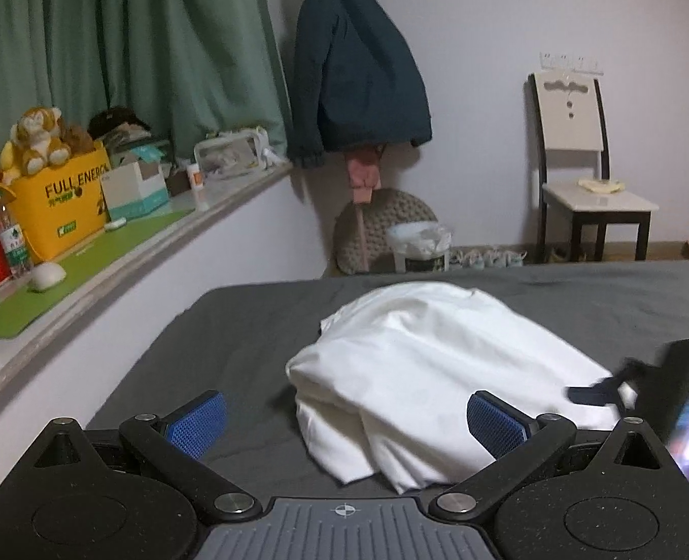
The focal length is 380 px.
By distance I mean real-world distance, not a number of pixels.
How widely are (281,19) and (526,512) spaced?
1637mm

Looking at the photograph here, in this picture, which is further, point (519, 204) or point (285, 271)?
point (519, 204)

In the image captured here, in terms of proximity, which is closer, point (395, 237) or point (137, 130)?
point (137, 130)

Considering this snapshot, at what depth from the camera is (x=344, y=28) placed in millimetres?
1100

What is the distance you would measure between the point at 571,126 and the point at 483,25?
0.595 metres

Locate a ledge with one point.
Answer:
[107,250]

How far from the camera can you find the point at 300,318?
0.596 m

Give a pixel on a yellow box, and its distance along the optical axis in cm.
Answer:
[62, 199], 72.1 cm

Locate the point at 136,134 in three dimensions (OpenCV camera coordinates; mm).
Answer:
(-708, -512, 1095)

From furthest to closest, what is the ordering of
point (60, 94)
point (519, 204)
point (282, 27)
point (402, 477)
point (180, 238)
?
point (519, 204) > point (282, 27) > point (60, 94) > point (180, 238) > point (402, 477)

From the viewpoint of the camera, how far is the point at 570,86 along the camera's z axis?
1.321 m

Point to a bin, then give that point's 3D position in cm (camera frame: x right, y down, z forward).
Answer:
(419, 245), at (28.1, -13.0, 139.7)

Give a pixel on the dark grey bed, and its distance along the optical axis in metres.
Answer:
[224, 336], 0.579 metres

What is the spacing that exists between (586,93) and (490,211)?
76.8 cm

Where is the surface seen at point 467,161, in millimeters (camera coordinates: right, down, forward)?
(555, -544, 1610)

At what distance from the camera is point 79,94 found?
985 millimetres

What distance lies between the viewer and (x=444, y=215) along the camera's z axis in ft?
5.702

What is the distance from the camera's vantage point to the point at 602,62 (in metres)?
1.241

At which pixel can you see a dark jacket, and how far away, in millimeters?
(356, 67), 1149 millimeters

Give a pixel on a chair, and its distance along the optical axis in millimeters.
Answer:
(569, 126), 1386 millimeters

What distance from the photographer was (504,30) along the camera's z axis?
130.1cm

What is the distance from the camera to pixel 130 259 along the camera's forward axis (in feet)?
1.847

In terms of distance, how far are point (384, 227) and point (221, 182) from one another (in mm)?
751
